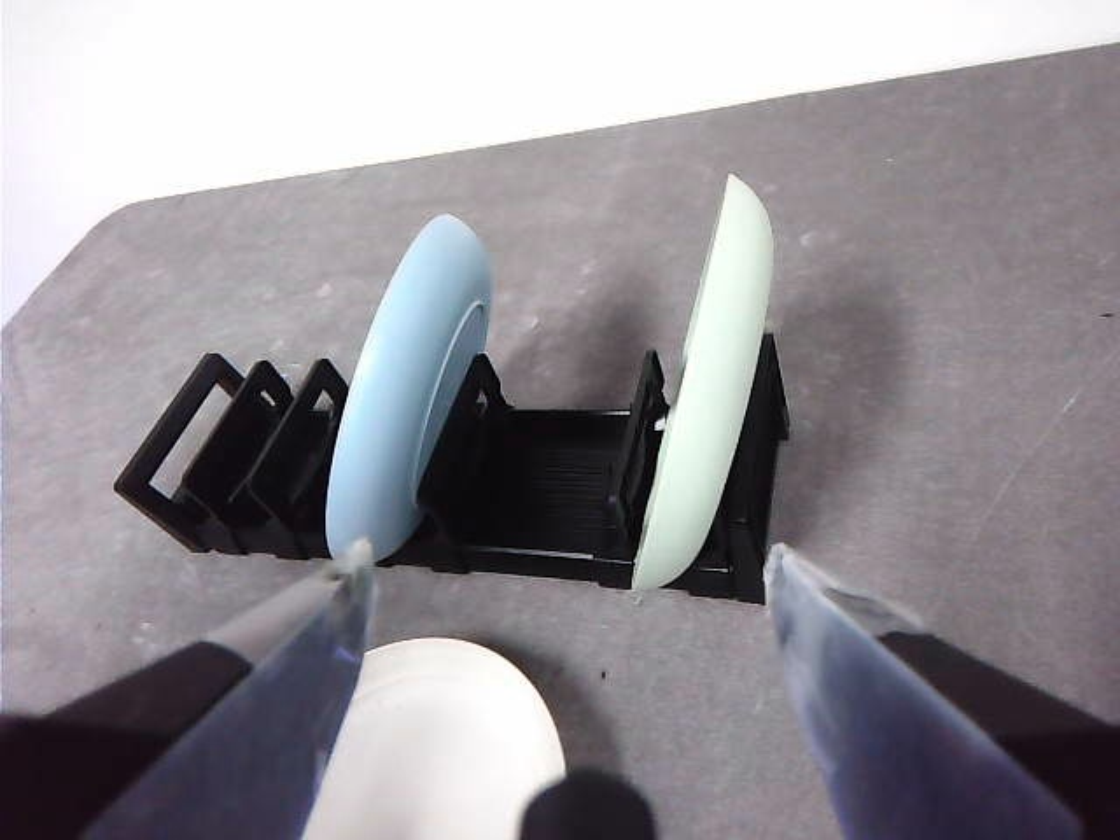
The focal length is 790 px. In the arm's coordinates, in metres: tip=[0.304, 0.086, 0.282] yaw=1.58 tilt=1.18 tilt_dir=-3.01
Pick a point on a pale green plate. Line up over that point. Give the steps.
Pale green plate: at (704, 387)
Spot straight below the gripper: below the image
Error right in the image ≈ 0.024 m
Error up in the image ≈ 0.134 m
Image right, in the arm's axes = (cos(yaw), sin(yaw)) = (cos(1.58), sin(1.58)) = (-0.009, 1.000)
Image up, in the arm's axes = (-sin(yaw), cos(yaw)) = (-1.000, -0.009)
Move = error right * image right + error up * image up = 0.024 * (-0.009, 1.000) + 0.134 * (-1.000, -0.009) = (-0.134, 0.023) m
Goal = tip + move = (0.304, 0.086) + (-0.134, 0.023) = (0.170, 0.109) m
Distance to move = sqrt((-0.134)^2 + 0.023^2) = 0.136 m
Lined up before the move (within 0.02 m)? 0.136 >= 0.02, so no
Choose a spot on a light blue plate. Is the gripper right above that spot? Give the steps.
Light blue plate: at (405, 384)
Spot straight below the gripper: below the image
Error right in the image ≈ -0.106 m
Error up in the image ≈ 0.185 m
Image right, in the arm's axes = (cos(yaw), sin(yaw)) = (cos(1.58), sin(1.58)) = (-0.009, 1.000)
Image up, in the arm's axes = (-sin(yaw), cos(yaw)) = (-1.000, -0.009)
Move = error right * image right + error up * image up = -0.106 * (-0.009, 1.000) + 0.185 * (-1.000, -0.009) = (-0.184, -0.108) m
Goal = tip + move = (0.304, 0.086) + (-0.184, -0.108) = (0.120, -0.022) m
Distance to move = sqrt((-0.184)^2 + (-0.108)^2) = 0.213 m
Lined up (within 0.02 m)? 0.213 >= 0.02, so no
